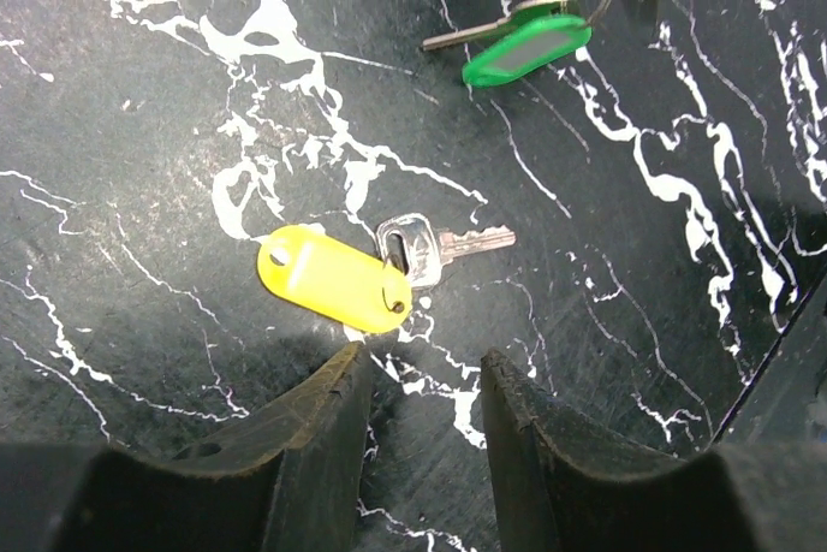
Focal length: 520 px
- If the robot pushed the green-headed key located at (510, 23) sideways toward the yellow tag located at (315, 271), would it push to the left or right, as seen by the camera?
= left
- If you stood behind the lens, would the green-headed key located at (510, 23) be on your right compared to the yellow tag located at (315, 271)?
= yes
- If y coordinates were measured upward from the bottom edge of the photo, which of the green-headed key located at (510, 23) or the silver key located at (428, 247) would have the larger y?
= the green-headed key
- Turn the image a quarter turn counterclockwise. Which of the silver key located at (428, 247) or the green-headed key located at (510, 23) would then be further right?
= the silver key
